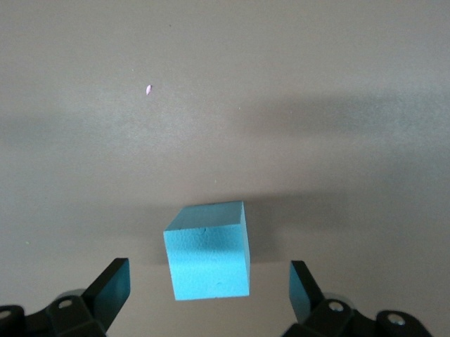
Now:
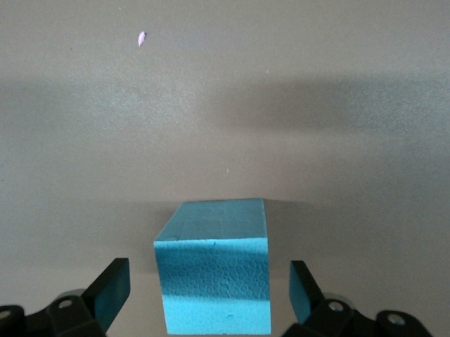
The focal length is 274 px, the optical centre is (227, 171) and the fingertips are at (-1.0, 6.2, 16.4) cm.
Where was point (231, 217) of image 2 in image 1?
[218, 213]
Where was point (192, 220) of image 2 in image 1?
[190, 217]
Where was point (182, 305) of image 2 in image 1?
[185, 277]
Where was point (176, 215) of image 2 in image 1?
[178, 215]
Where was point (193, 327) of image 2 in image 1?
[193, 293]
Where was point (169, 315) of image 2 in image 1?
[176, 285]
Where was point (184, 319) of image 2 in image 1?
[187, 287]
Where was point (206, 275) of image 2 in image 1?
[200, 253]
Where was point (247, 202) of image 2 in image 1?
[231, 203]
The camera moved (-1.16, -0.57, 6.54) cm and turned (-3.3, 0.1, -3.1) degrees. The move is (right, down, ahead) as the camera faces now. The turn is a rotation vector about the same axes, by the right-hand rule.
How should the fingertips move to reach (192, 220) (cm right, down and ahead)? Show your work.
Same point in image 1: (190, 217)
Lens distortion: small
Without the rotation = (190, 217) rotated by (3.3, -0.1, 3.1) degrees = (188, 199)
Disparity in y = 199 - 220 = -21 px
Pixels from centre = 199 - 171 = 28 px
Depth = (focal length · move down - pixels from centre · move ahead) / disparity = (274 · (-0.57) - 28 · 6.54) / (-21) = (-156.18 - 183.12) / (-21) = -339.3 / (-21) = 16.2 cm
Right of the camera = (x - centre x) · depth / focal length = (192 - 227) · 16.2 / 274 = -2.1 cm
Down from the camera = (y - centre y) · depth / focal length = (220 - 171) · 16.2 / 274 = 2.9 cm
From the fingertips = (right, down, depth) - fingertips = (-2.1, 2.9, 16.2) - (-1.0, 6.2, 16.4) = (-1.1, -3.3, -0.2) cm
Would the fingertips close on that exact spot? no
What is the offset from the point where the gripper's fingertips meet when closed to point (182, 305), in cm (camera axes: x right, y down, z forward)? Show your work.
Same point in image 1: (185, 277)
Lens distortion: small
Without the rotation = (185, 277) rotated by (3.3, -0.1, 3.1) degrees = (180, 257)
Disparity in y = 257 - 305 = -48 px
Pixels from centre = 257 - 171 = 86 px
Depth = (focal length · move down - pixels from centre · move ahead) / disparity = (274 · (-0.57) - 86 · 6.54) / (-48) = (-156.18 - 562.44) / (-48) = -718.62 / (-48) = 15.0 cm
Right of the camera = (x - centre x) · depth / focal length = (182 - 227) · 15.0 / 274 = -2.5 cm
Down from the camera = (y - centre y) · depth / focal length = (305 - 171) · 15.0 / 274 = 7.3 cm
From the fingertips = (right, down, depth) - fingertips = (-2.5, 7.3, 15.0) - (-1.0, 6.2, 16.4) = (-1.5, 1.1, -1.4) cm
Would the fingertips close on that exact spot? maybe
